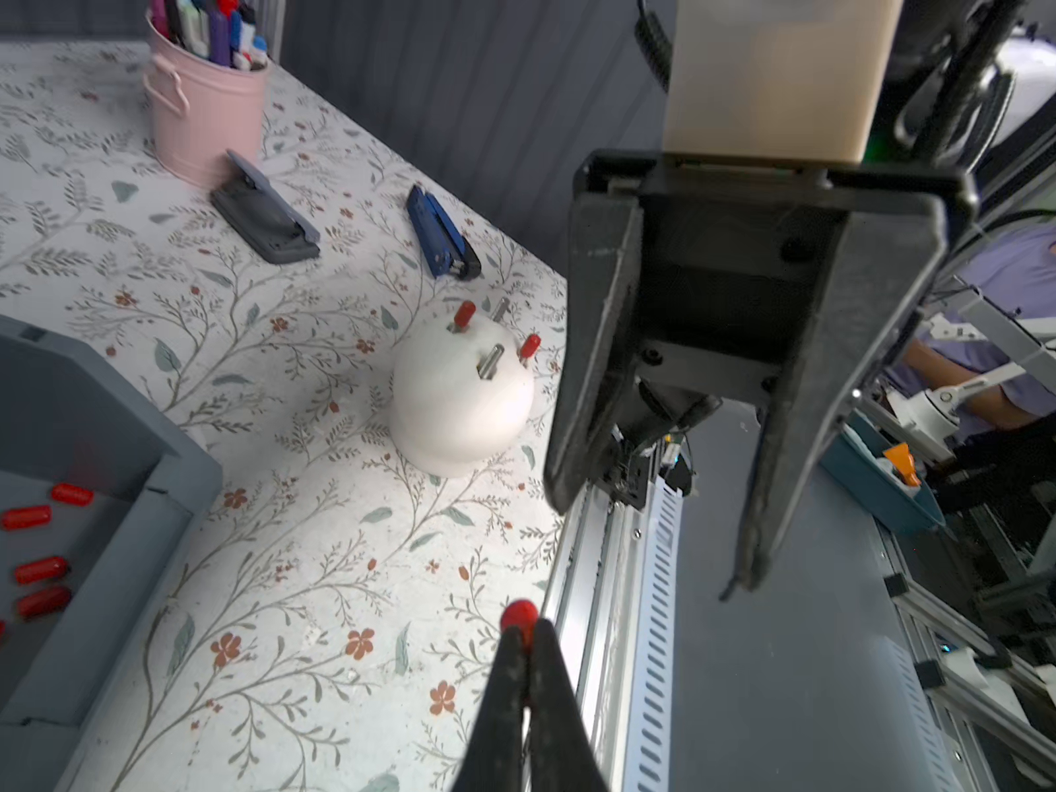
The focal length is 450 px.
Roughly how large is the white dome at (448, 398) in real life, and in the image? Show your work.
Actual size ≈ 13.0 cm
Endpoints: (396, 445), (515, 340)
Apparent size = sqrt((515 - 396)^2 + (445 - 340)^2) = 159 px
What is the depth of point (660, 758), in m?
0.335
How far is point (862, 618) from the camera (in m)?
0.569
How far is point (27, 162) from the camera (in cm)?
37.6
